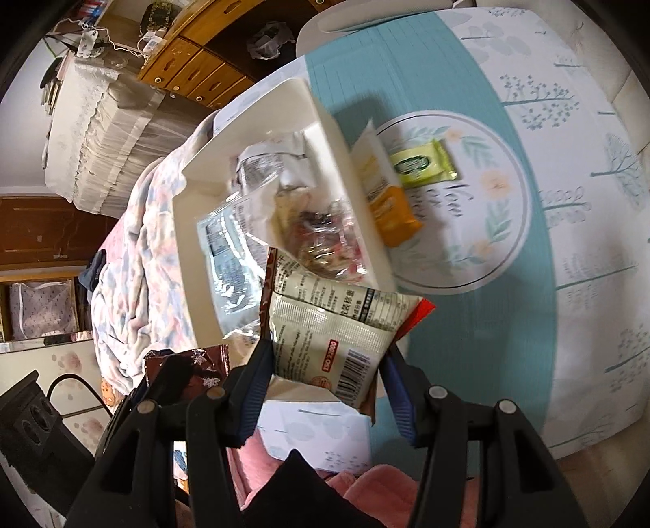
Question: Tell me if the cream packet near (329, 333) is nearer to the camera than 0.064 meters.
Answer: no

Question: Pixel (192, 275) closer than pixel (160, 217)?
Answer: yes

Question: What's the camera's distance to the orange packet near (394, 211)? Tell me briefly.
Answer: Somewhere near 0.210 meters.

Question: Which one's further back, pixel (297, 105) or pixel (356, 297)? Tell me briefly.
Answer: The more distant is pixel (297, 105).

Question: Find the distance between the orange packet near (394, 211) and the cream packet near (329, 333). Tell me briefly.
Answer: 0.145 meters or so.

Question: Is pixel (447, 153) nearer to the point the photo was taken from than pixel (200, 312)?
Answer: yes

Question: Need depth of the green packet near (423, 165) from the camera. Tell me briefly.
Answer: The green packet near (423, 165) sits about 0.212 meters away.

